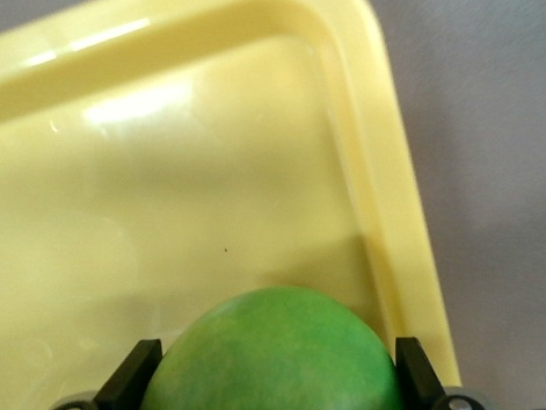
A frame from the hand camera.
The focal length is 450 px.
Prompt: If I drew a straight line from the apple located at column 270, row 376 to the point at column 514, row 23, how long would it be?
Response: Looks like 13.6 cm.

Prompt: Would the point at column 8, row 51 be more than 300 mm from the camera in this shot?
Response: No

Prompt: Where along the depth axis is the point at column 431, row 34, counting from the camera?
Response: Looks like 15.0 cm.

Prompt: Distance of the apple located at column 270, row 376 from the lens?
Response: 11.5 cm, roughly.

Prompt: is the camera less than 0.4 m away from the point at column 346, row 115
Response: Yes

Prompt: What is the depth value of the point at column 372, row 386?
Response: Looks like 12.0 cm.

